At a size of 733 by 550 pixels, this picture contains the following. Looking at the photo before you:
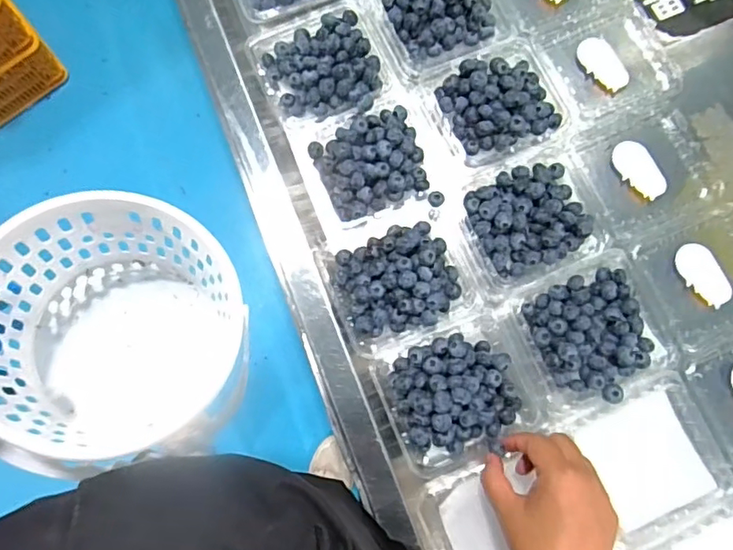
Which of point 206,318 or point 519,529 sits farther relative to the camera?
point 206,318

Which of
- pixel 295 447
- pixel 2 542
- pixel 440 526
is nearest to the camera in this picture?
pixel 2 542

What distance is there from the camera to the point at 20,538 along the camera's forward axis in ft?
0.976

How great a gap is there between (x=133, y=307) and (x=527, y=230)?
362 millimetres

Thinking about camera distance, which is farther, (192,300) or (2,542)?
(192,300)

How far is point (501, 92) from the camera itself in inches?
20.42

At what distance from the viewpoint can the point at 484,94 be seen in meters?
0.521

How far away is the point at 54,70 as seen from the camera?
59.41 inches

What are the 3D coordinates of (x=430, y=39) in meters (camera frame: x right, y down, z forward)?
(0.065, -0.237, 0.547)

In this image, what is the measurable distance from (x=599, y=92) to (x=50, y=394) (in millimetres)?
590

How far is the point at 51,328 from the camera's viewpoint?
456 mm

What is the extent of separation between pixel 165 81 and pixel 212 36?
1.106 m

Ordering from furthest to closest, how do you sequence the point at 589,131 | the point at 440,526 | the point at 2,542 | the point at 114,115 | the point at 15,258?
the point at 114,115 → the point at 589,131 → the point at 440,526 → the point at 15,258 → the point at 2,542

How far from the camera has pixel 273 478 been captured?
35.1cm

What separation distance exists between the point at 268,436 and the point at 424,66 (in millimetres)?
971

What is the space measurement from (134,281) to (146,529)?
0.243 m

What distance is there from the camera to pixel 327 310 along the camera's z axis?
49.9cm

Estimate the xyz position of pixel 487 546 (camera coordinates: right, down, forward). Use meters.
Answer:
(0.106, 0.238, 0.476)

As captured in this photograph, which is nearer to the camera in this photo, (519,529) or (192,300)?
(519,529)

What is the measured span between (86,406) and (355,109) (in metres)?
0.362

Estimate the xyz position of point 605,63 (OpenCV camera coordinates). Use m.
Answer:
(0.254, -0.224, 0.576)

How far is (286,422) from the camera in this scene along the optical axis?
1.286 m

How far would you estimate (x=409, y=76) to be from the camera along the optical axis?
0.551 metres
